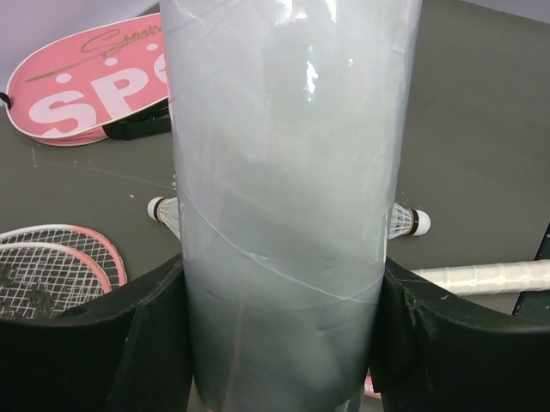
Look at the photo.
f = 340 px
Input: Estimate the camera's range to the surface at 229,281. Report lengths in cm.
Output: Roughly 8.2 cm.
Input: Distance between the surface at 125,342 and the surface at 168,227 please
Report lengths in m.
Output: Roughly 0.319 m.
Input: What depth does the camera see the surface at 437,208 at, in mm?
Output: Roughly 364 mm.
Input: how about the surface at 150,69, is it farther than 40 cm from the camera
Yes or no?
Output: Yes.
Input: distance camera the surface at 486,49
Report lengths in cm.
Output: Roughly 49.3 cm.
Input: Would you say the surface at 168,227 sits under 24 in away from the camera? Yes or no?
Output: Yes.
